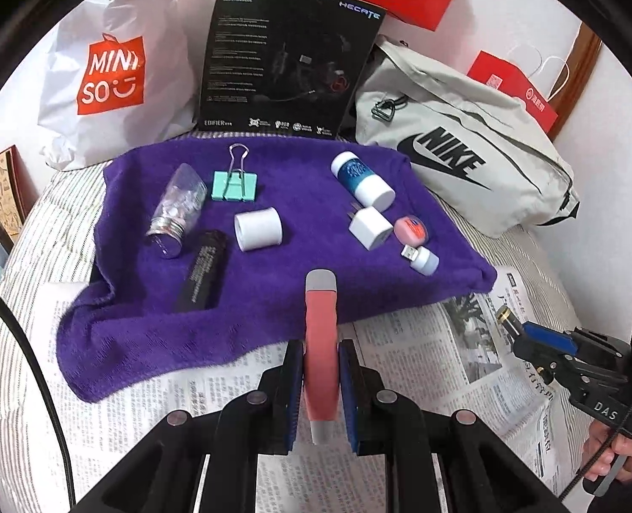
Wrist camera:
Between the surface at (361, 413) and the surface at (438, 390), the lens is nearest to the surface at (361, 413).
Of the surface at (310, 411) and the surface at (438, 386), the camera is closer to the surface at (310, 411).
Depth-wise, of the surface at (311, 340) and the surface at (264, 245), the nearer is the surface at (311, 340).
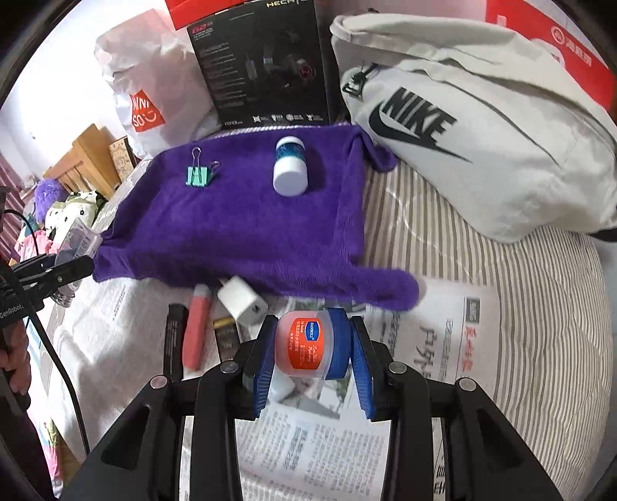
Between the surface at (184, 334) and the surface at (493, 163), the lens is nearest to the surface at (493, 163).
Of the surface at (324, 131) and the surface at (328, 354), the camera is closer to the surface at (328, 354).
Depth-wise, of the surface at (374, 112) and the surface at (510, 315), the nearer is the surface at (510, 315).
